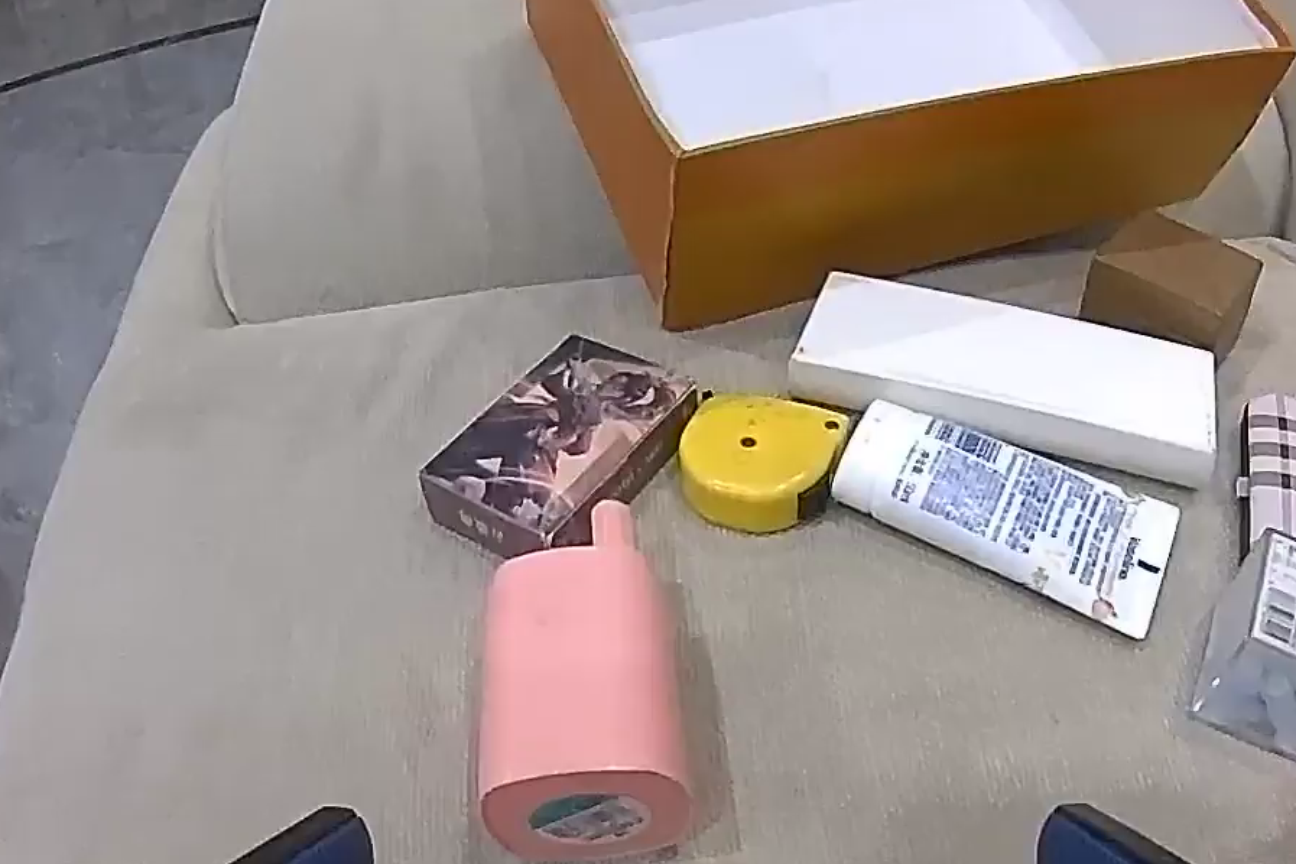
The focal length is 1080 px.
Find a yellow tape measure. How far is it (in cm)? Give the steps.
Location: (753, 458)
Edges: (680, 442), (827, 482)
Size in the image = sqrt((827 - 680)^2 + (482 - 442)^2) = 152 px
Actual size ≈ 4.8 cm
Depth = focal length * actual size / size in the image = 1080 * 4.8 / 152 = 34.1 cm
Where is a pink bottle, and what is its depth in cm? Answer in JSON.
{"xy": [578, 708], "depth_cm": 24.6}
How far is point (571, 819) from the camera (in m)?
0.25
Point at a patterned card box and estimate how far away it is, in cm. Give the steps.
Location: (554, 450)
Edges: (465, 538), (657, 364)
Size in the image = sqrt((657 - 465)^2 + (538 - 364)^2) = 259 px
Actual size ≈ 8.6 cm
Depth = focal length * actual size / size in the image = 1080 * 8.6 / 259 = 35.9 cm
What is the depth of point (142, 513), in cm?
36.2
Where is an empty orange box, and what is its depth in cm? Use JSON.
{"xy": [929, 204], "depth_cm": 38.9}
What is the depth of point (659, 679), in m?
0.26
